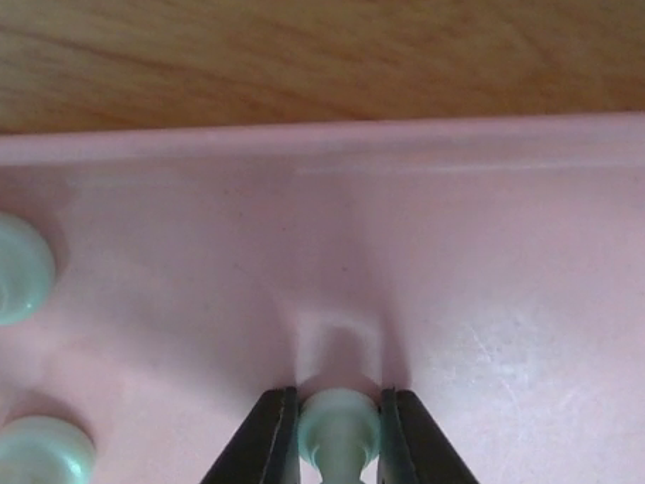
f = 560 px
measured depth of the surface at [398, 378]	9.4 centimeters
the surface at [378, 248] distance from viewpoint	8.3 centimeters
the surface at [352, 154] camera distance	7.5 centimeters
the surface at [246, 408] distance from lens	9.7 centimeters
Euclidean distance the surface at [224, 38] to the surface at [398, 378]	6.0 centimeters
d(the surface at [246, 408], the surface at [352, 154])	4.9 centimeters
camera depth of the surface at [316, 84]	7.5 centimeters
